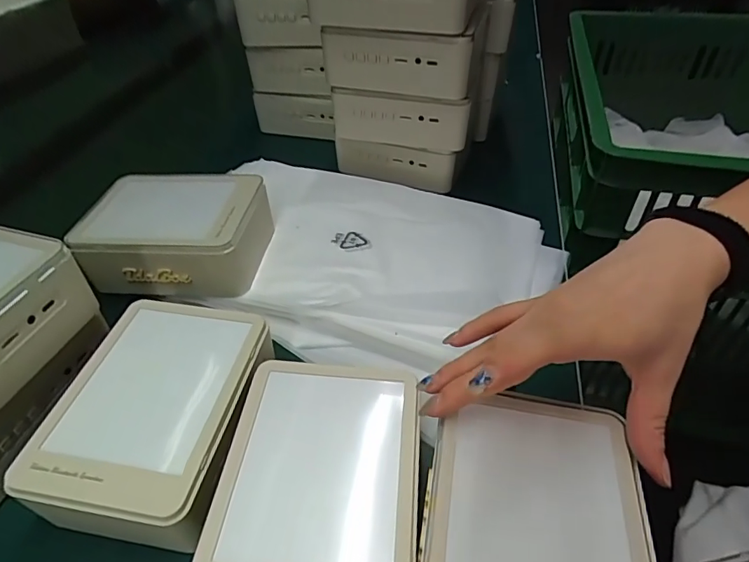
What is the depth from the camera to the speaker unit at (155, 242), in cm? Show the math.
Opposite edges: (65, 236), (272, 235)
Actual size parallel to the image plane: about 18.4 cm
Size in the image = sqrt((272 - 65)^2 + (236 - 235)^2) = 207 px
Focal length: about 480 px
Depth = focal length * actual size / size in the image = 480 * 18.4 / 207 = 42.7 cm
